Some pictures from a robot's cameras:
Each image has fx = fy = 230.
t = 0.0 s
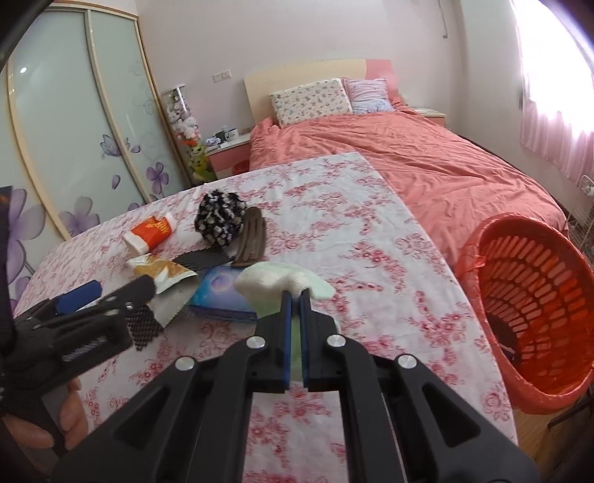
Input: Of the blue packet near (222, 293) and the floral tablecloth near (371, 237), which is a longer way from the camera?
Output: The floral tablecloth.
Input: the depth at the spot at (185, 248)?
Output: About 29.3cm.
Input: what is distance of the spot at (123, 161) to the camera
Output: About 123.1cm.
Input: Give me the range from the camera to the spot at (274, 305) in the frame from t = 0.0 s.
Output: About 13.7cm.
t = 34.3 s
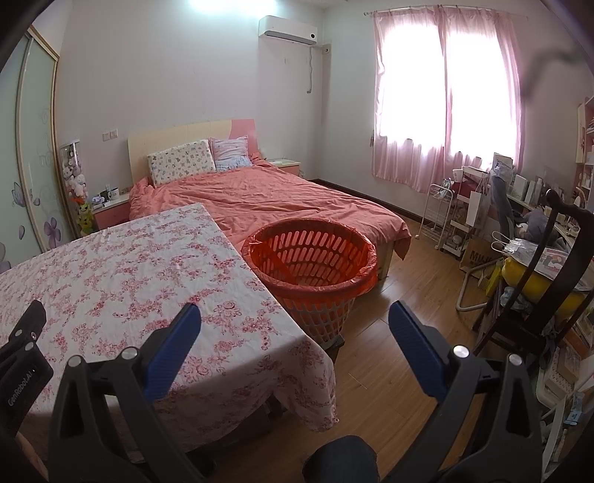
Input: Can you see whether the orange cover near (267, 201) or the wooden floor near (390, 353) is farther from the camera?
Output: The orange cover.
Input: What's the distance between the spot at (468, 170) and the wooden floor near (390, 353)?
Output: About 159.8cm.
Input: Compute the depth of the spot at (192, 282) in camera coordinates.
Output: About 35.4cm.
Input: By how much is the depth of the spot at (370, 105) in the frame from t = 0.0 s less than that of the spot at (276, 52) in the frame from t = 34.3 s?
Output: 48.1cm.
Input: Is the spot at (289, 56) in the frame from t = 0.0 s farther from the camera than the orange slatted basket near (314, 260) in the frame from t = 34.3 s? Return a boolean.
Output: True
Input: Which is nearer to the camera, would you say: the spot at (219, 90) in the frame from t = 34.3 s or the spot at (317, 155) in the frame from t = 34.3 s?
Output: The spot at (219, 90) in the frame from t = 34.3 s.
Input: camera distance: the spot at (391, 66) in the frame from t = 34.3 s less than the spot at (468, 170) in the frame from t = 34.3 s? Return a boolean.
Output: False
